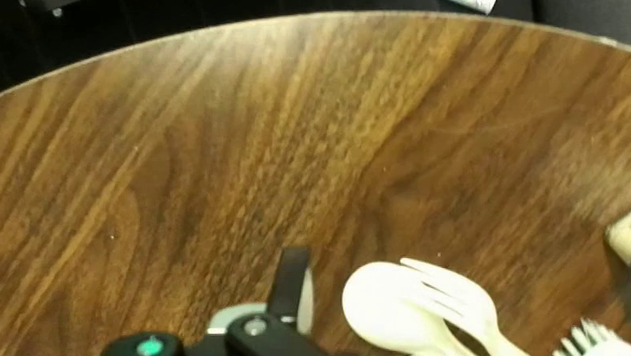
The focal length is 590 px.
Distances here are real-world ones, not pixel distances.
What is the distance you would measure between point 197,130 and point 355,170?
0.07 meters

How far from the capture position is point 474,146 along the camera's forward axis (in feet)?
0.82

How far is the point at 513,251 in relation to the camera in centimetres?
26.4

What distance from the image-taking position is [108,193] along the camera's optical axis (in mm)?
251

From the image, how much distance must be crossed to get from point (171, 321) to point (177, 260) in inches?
1.14

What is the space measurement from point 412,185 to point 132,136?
117mm

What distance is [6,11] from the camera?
123.3 cm

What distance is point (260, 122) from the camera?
246 mm

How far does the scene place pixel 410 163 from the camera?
0.826 feet

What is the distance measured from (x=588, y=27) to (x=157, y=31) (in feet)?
2.72

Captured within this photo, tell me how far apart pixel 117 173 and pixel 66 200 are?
0.02 metres

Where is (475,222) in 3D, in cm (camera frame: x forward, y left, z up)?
(26.0, -7.2, -2.0)

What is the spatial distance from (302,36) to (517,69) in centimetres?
8.9

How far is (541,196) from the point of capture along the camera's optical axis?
25.7 cm

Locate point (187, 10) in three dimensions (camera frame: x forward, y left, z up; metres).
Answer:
(1.242, 0.258, 0.342)

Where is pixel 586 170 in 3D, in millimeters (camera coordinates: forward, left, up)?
(253, -120, 3)

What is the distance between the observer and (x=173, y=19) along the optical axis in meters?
1.25

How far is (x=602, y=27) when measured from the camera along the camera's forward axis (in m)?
0.89
